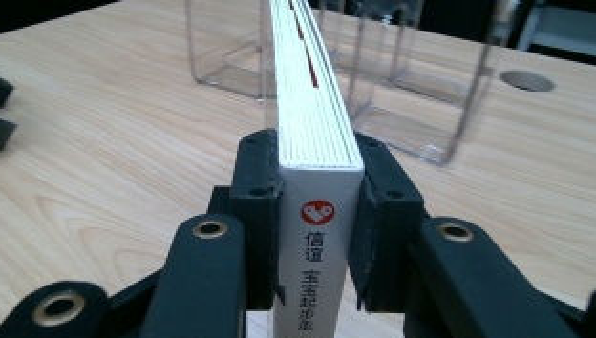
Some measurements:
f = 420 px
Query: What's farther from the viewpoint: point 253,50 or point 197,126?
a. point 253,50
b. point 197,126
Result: a
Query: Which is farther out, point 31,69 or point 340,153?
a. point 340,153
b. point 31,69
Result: b
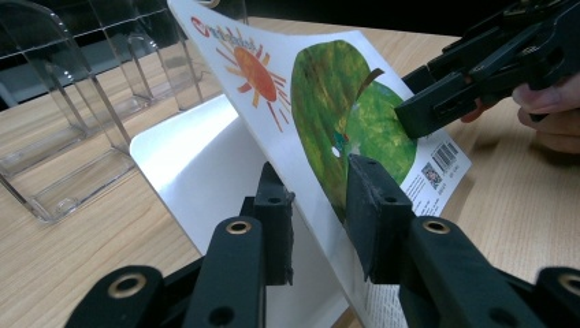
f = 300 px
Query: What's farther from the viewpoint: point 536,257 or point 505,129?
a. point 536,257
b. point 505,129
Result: b
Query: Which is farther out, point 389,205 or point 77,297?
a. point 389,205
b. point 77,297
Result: b
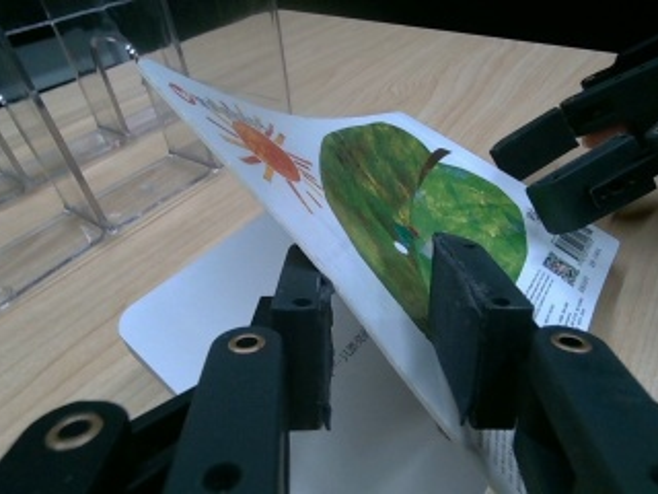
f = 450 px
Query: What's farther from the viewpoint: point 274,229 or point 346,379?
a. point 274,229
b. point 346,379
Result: a
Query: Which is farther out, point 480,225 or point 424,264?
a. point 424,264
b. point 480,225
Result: b
